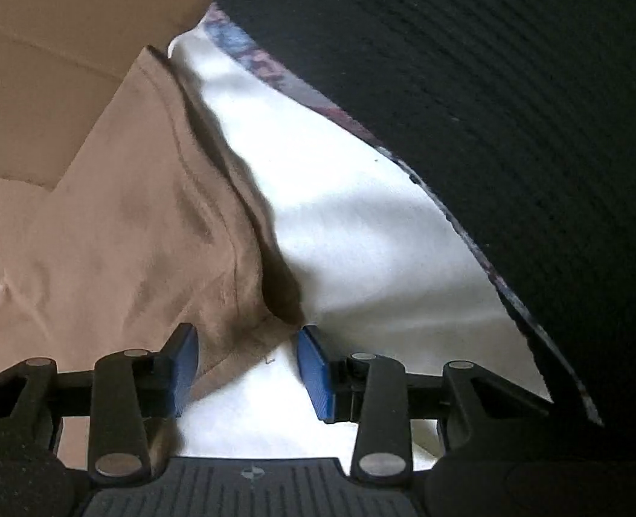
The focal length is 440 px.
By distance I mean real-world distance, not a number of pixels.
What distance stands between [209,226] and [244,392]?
0.241ft

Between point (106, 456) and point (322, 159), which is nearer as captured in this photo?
point (106, 456)

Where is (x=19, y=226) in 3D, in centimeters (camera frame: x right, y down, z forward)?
(-27.2, -2.6, 34.1)

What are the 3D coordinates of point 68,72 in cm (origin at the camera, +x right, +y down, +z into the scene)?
(-16.4, -12.4, 24.4)

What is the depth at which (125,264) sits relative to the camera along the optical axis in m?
0.225

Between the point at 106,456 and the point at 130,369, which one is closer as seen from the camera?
the point at 106,456

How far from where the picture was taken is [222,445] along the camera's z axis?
6.88 inches

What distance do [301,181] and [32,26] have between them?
19.9 cm

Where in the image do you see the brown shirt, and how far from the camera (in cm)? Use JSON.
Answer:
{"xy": [151, 242], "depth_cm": 21.5}

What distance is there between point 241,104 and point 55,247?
17.4 centimetres

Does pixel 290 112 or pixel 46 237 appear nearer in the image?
pixel 290 112

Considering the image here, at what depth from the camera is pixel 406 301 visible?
0.147 metres

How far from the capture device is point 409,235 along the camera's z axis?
0.497ft

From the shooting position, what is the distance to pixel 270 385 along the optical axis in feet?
0.544

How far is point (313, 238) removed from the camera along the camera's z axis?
0.564 ft

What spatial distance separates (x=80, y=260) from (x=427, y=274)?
21.4cm

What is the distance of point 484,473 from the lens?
0.057m

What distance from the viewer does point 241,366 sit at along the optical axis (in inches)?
6.81
